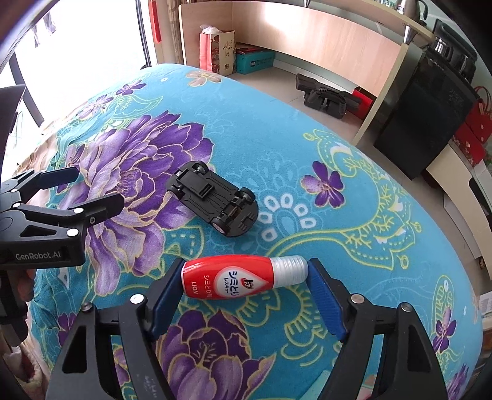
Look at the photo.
Planning a pinch grasp: is the black toy car narrower than the 5 centimeters finger gap?
Yes

Find the depth of the black toy car.
Looks like 12.8 centimeters.

How far from the camera would you say the red bottle is?
About 9.4 centimeters.

